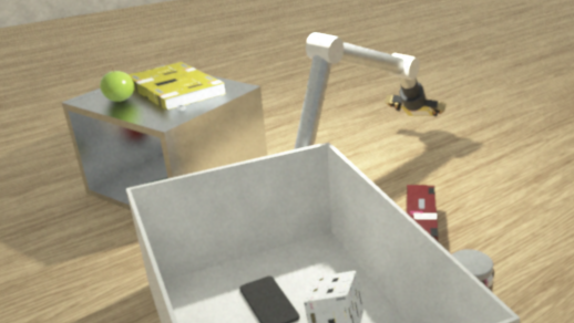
camera range gap the spot at 171,208 over the box at 334,310 (metres): 0.3
camera depth of the book at 175,85 (metres): 1.5
the spot at 53,206 to the spot at 356,264 depth separation (metres): 0.3
distance camera to the phone at 269,303 (metres): 1.1
